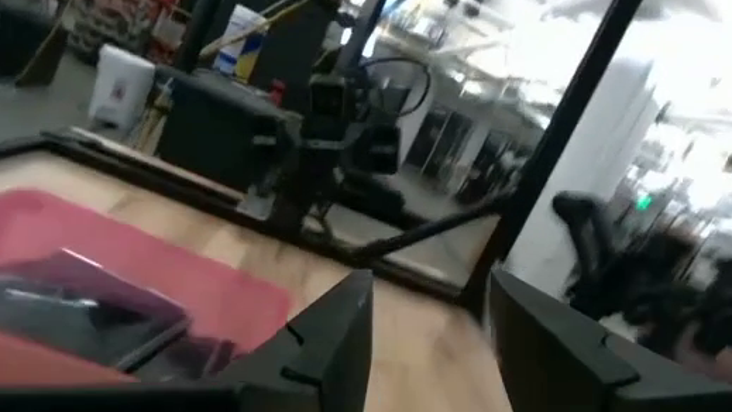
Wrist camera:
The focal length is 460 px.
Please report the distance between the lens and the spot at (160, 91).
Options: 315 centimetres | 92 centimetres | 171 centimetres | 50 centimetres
92 centimetres
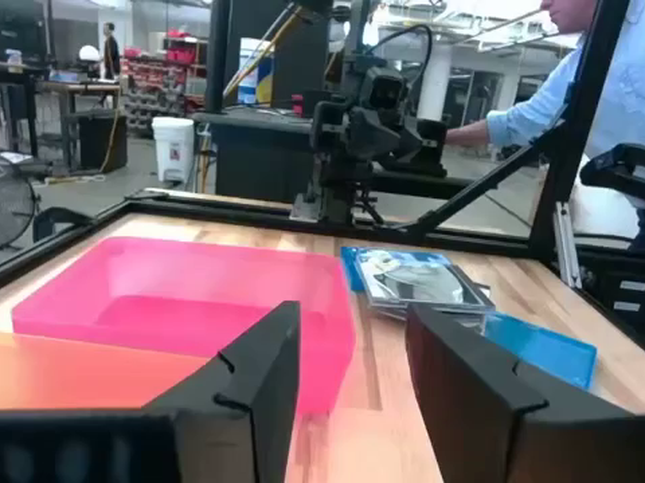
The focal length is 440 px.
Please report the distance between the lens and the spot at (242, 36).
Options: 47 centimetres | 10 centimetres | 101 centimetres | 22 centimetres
101 centimetres
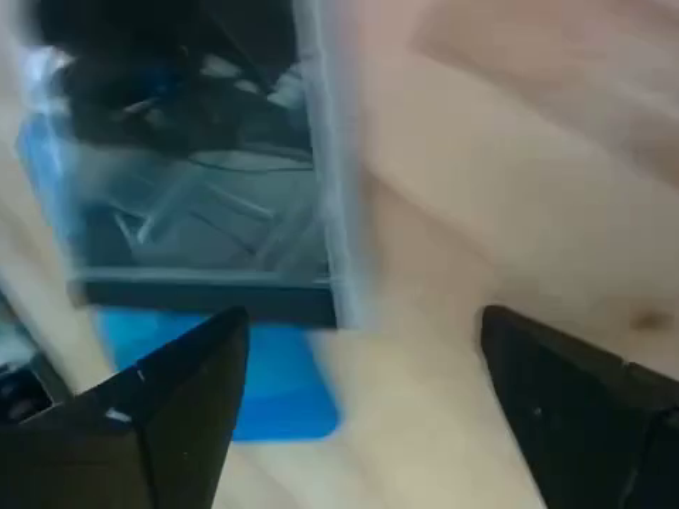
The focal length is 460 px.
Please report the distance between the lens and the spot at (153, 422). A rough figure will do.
6 centimetres.
